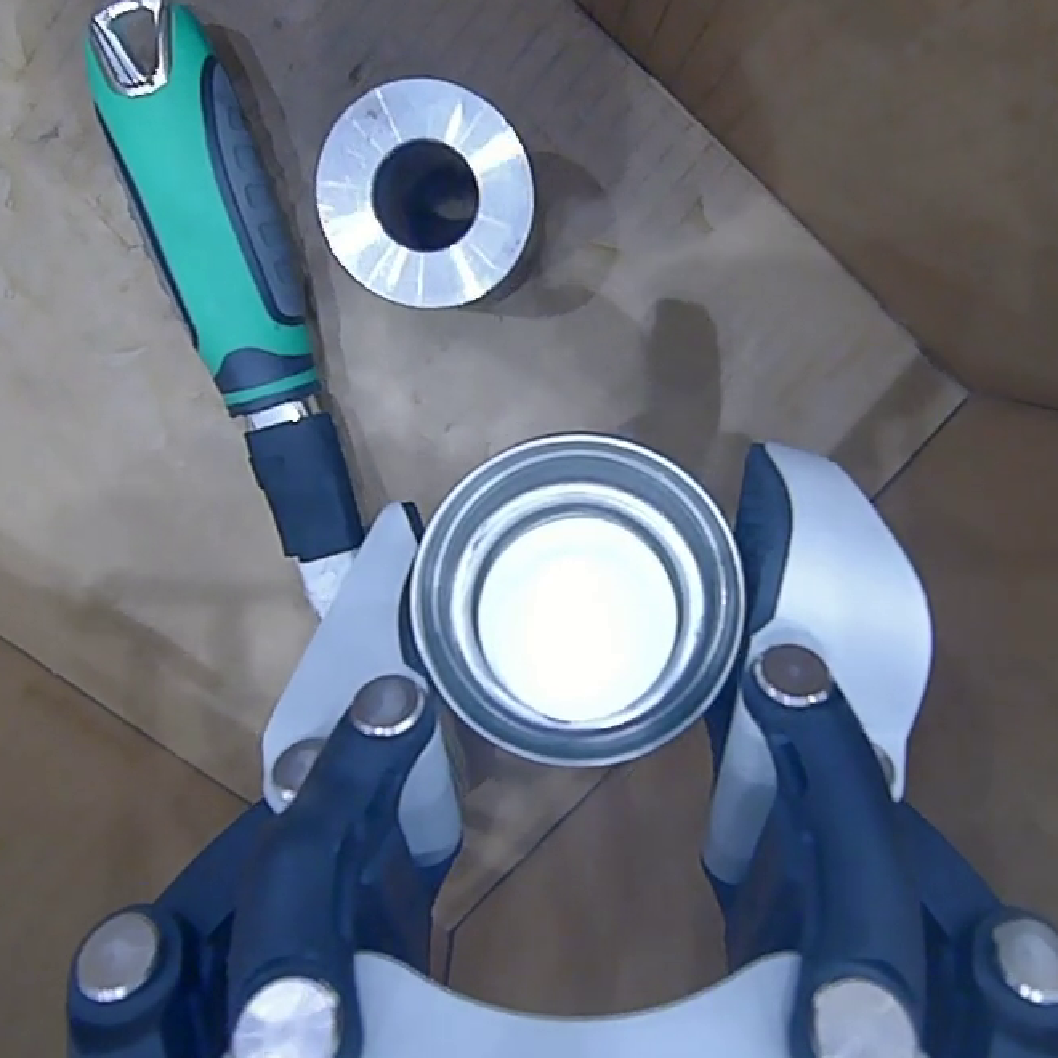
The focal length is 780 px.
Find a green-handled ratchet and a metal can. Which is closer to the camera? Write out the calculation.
Green-handled ratchet: pixel (197, 183), depth: about 15.7 cm
Metal can: pixel (576, 582), depth: about 8.9 cm
Depths: 8.9 < 15.7
Answer: metal can
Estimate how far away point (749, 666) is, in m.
0.086
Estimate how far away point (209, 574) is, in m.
0.206
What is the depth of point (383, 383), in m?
0.196
